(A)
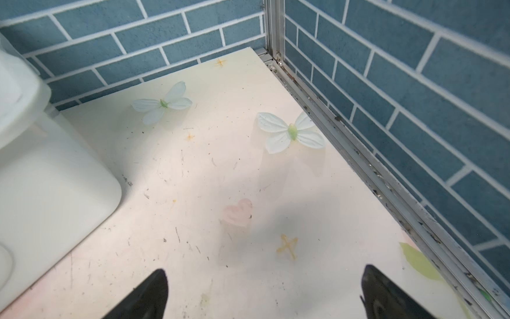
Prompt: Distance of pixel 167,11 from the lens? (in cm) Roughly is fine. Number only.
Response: 36

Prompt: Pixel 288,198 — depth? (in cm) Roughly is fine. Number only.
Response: 24

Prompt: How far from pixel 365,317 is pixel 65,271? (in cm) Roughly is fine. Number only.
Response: 31

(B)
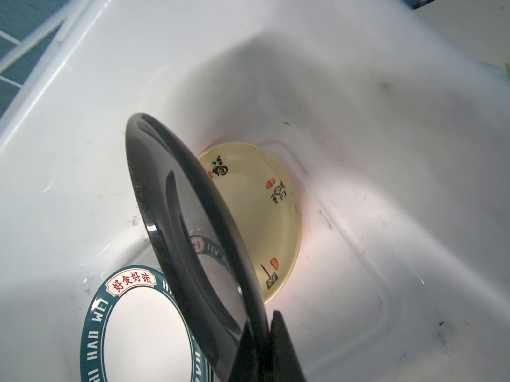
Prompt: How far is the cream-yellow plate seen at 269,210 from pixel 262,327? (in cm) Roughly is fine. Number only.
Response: 12

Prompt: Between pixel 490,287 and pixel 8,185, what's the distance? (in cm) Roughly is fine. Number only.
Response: 35

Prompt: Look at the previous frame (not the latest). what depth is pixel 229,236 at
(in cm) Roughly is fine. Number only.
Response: 22

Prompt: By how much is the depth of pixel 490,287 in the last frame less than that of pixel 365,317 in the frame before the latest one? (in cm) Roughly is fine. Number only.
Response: 3

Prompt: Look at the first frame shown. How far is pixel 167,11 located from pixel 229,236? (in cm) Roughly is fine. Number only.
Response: 38

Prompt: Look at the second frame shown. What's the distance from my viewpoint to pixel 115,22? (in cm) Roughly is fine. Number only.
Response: 13

